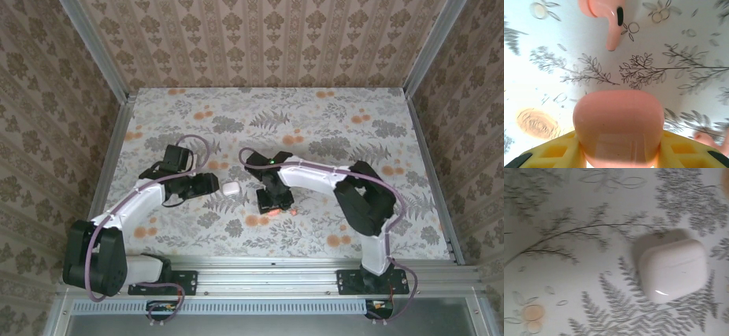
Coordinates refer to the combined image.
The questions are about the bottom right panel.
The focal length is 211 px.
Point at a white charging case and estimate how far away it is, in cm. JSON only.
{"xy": [672, 270], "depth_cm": 15.4}
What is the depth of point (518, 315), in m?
0.135
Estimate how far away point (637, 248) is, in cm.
16.5
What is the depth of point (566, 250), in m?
0.143
